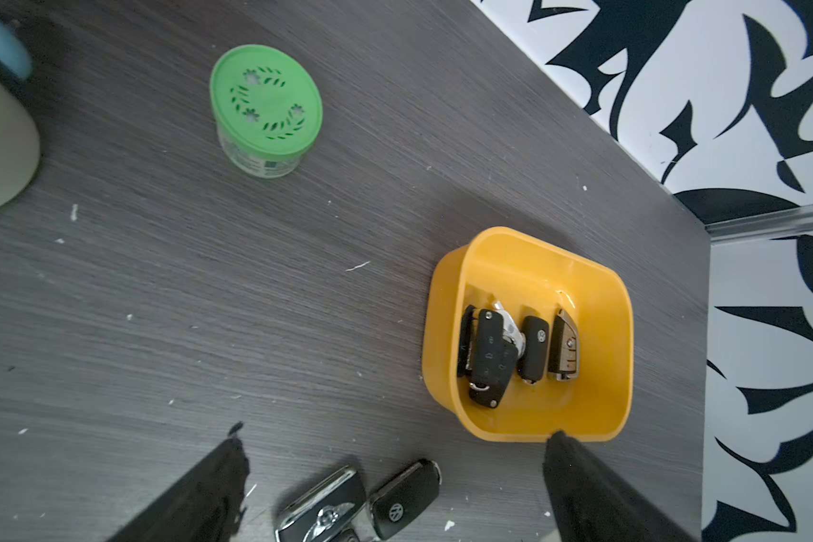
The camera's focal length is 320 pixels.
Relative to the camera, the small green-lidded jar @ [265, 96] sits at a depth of twenty-one centimetres.
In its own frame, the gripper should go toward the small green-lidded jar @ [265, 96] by eight centimetres left and nine centimetres up.
